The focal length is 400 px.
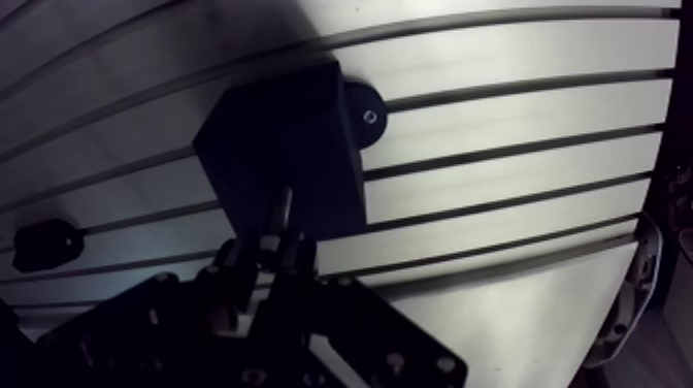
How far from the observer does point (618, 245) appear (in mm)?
325

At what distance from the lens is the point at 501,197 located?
0.968ft

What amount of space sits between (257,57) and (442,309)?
27.7cm

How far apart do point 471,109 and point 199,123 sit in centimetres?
18.3

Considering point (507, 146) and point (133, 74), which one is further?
point (507, 146)

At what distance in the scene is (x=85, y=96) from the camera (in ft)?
0.76

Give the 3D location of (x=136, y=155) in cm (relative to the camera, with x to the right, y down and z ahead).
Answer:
(-15.3, -3.7, 26.5)

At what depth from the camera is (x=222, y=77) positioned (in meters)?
0.23

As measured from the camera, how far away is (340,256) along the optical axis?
332mm

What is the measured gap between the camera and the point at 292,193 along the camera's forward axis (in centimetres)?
20.2

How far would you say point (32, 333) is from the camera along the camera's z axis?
0.42 metres

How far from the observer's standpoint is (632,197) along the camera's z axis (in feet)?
0.97

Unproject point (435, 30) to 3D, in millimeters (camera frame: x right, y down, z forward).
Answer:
(56, -105, 217)

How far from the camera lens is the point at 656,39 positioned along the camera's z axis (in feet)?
0.67

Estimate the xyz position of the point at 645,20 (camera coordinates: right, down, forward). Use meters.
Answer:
(0.215, -0.131, 0.196)

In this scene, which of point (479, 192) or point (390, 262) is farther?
point (390, 262)

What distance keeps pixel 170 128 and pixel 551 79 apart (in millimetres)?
267

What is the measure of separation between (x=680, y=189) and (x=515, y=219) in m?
1.75

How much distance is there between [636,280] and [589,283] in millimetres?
69

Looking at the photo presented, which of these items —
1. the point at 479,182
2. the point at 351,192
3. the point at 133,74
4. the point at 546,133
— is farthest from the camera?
the point at 479,182

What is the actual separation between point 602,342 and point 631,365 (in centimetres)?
220.2

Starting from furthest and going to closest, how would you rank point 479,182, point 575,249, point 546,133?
point 575,249, point 479,182, point 546,133

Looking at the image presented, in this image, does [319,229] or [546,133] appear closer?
[319,229]
